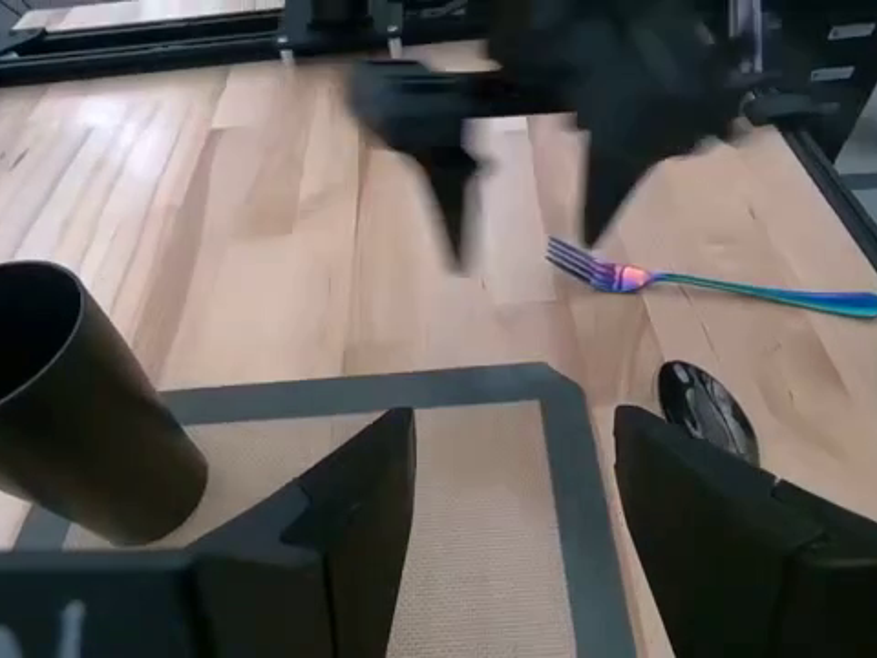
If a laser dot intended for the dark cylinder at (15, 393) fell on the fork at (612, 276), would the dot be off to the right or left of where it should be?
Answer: right
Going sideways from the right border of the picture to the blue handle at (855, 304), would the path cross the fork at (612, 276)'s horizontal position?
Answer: no
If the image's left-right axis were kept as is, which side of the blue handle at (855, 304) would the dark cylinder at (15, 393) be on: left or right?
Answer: left
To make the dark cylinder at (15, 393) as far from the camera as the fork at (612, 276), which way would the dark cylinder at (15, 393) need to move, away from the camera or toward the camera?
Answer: away from the camera
